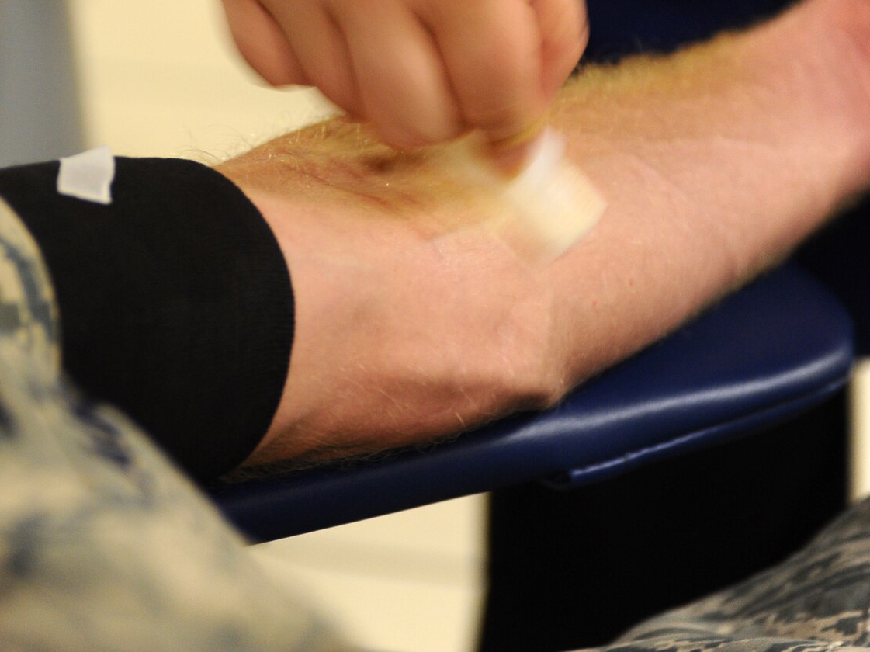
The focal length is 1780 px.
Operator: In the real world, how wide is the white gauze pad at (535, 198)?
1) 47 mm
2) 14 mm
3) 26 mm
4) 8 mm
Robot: 1)
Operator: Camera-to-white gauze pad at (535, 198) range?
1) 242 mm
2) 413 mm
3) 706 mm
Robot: 3)
